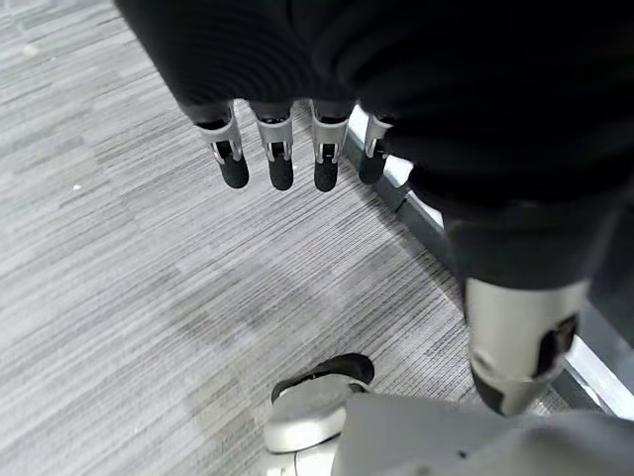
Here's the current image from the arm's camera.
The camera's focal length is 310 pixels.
depth of the spot at pixel (551, 446)
A) 20.3 centimeters
B) 9.4 centimeters
C) 4.4 centimeters

B

Tell me how far into the scene the spot at pixel (238, 276) sits, measured from the camera.
A) 225.9 centimeters
B) 33.1 centimeters
C) 119.1 centimeters
D) 62.7 centimeters

D

Estimate the distance from the camera to the spot at pixel (25, 70).
A) 27.7 centimeters
B) 79.0 centimeters
C) 16.4 centimeters
D) 46.8 centimeters

B

i need the depth for the spot at pixel (424, 346)
A) 28.4 centimeters
B) 13.3 centimeters
C) 60.7 centimeters
D) 129.9 centimeters

C

the depth at the spot at pixel (412, 170)?
A) 11.0 centimeters
B) 6.5 centimeters

B

How far into the scene is the spot at pixel (149, 138), counting from the camera?
A) 346.7 centimeters
B) 159.9 centimeters
C) 73.8 centimeters
D) 34.0 centimeters

C

